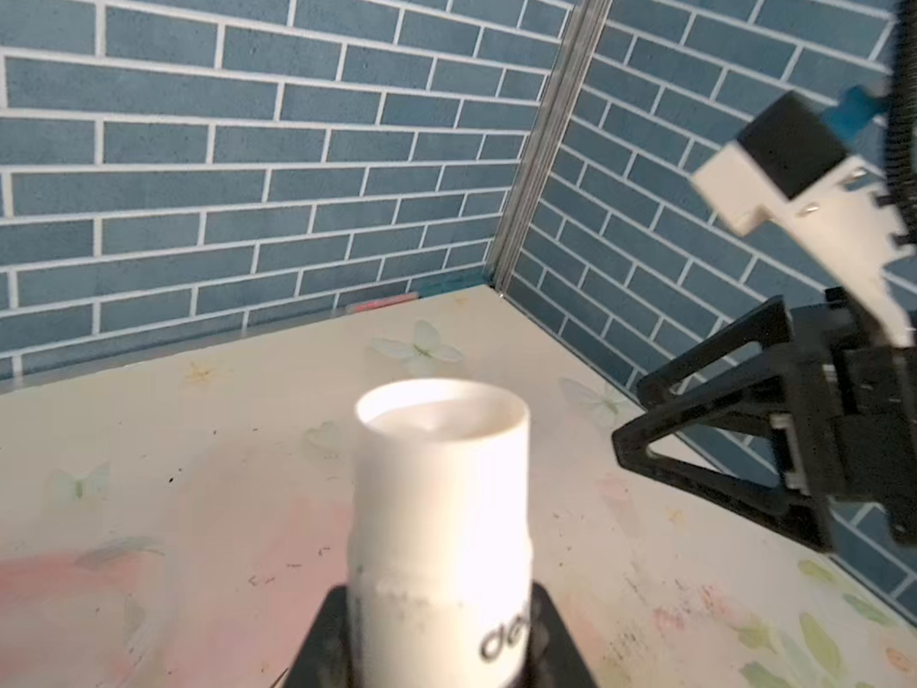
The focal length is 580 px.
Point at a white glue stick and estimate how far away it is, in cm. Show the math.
Pixel: (439, 533)
Opposite edges: (349, 561), (531, 561)
Span in pixels = 531 - 349 = 182 px
Actual span ≈ 2.4 cm
Depth = focal length × actual span / span in pixels = 580 × 2.4 / 182 = 7.6 cm
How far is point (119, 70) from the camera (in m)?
0.455
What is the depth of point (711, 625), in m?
0.491
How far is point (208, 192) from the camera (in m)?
0.557
